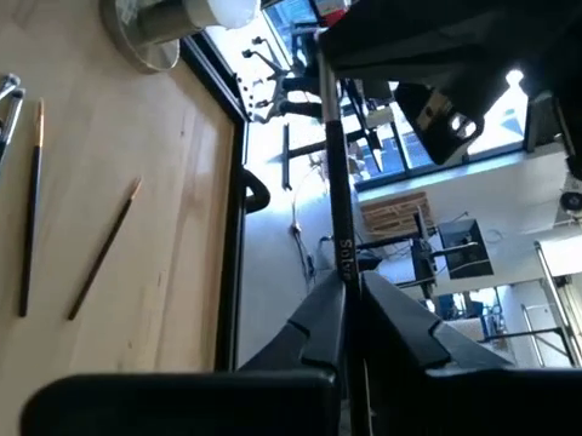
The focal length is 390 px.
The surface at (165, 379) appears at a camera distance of 0.1 ft.
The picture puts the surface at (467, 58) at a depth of 0.5 ft.
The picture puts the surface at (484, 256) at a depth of 10.4 ft.
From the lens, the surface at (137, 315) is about 1.2 ft away.
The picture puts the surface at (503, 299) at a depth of 15.8 ft.
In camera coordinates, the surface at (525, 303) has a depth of 15.5 ft.
